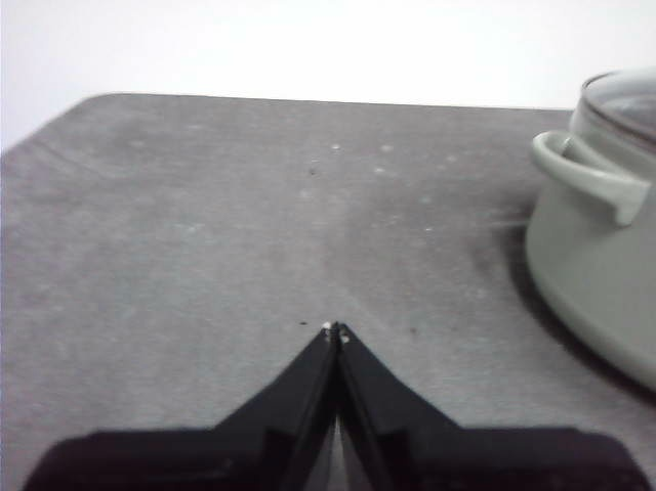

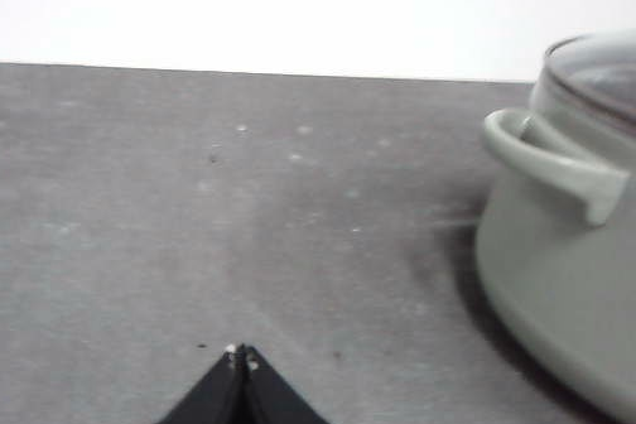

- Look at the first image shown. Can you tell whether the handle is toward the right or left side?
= right
